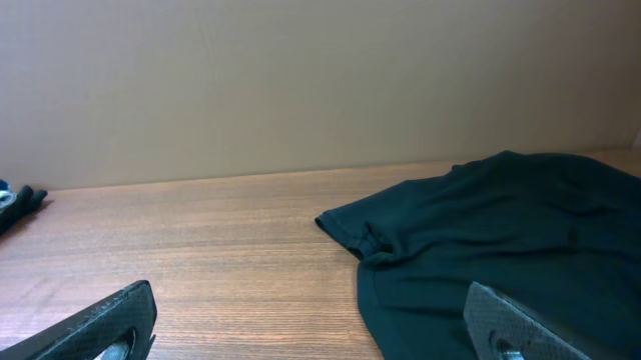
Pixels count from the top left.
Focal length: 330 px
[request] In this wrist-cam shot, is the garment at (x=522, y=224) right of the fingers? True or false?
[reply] true
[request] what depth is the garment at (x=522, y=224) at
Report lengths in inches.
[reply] around 15.8 inches
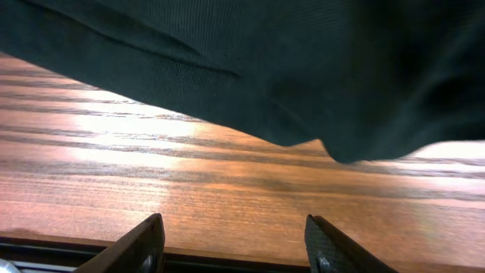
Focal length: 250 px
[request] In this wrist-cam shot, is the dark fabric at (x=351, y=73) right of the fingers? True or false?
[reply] true
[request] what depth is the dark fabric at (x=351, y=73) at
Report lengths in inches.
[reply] around 4.0 inches
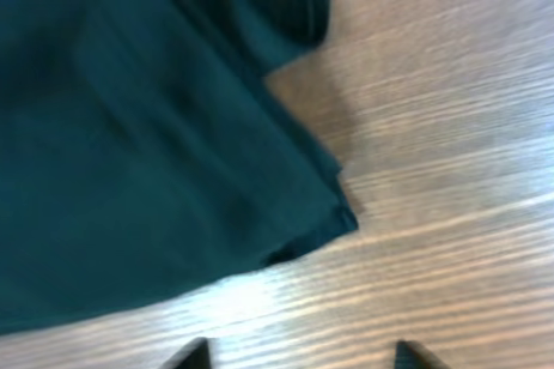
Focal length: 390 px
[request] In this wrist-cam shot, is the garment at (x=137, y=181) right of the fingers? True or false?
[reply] false
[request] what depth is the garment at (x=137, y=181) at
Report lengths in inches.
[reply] around 6.3 inches
